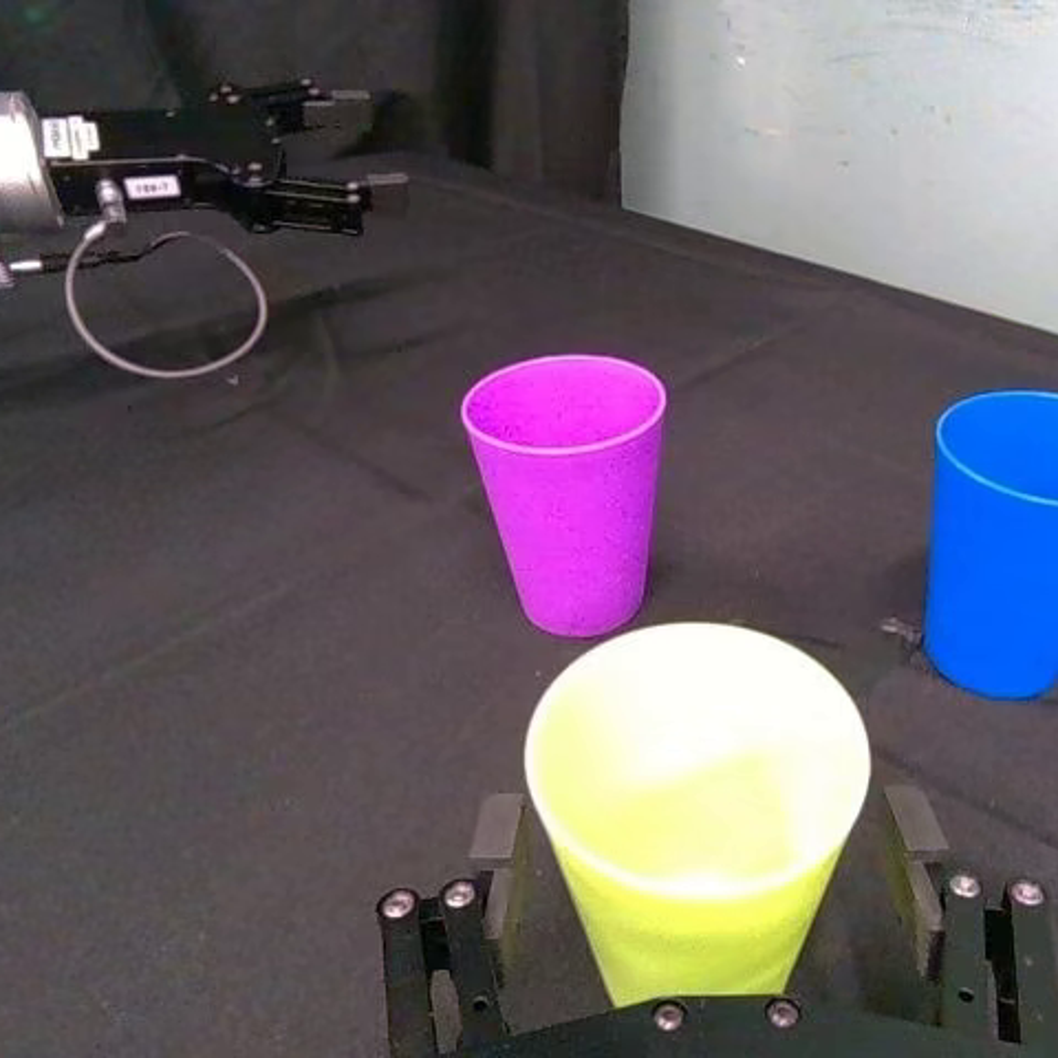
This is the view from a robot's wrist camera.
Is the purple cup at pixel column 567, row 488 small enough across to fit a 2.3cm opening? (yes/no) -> No.
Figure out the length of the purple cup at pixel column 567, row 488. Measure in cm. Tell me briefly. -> 9.5cm, roughly.
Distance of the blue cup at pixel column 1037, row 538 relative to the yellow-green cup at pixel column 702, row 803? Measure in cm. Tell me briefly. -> It's about 11.2cm.
